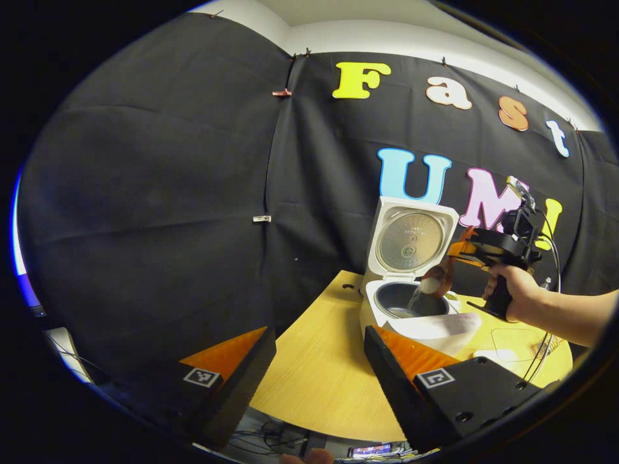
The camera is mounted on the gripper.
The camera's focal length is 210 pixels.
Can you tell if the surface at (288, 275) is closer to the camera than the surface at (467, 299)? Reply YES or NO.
NO
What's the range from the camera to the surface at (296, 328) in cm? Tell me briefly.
Somewhere near 53.4 cm.
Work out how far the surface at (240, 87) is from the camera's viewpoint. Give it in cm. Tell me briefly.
62.5 cm.
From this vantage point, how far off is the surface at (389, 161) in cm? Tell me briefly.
81.3 cm from the camera.
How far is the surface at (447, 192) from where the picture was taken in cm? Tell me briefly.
73.4 cm, roughly.
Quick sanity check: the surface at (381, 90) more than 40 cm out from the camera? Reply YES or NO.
YES
